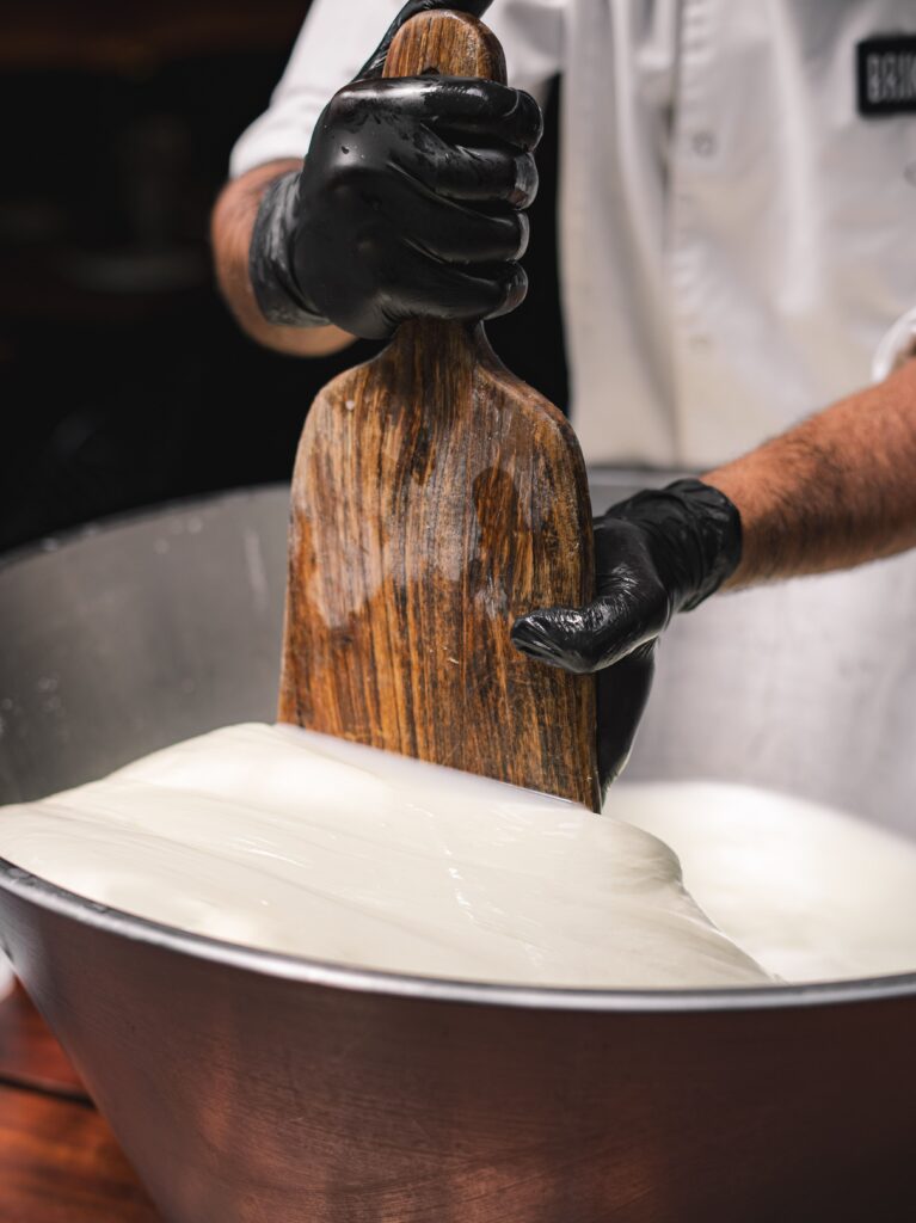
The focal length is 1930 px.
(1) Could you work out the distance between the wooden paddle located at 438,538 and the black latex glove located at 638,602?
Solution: 0.110 m
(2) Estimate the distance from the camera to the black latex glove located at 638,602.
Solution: 0.968 m
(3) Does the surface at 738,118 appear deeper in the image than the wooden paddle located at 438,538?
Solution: Yes
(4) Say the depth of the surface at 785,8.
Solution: 1.368 m
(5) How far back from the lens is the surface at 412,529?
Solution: 1.008 m
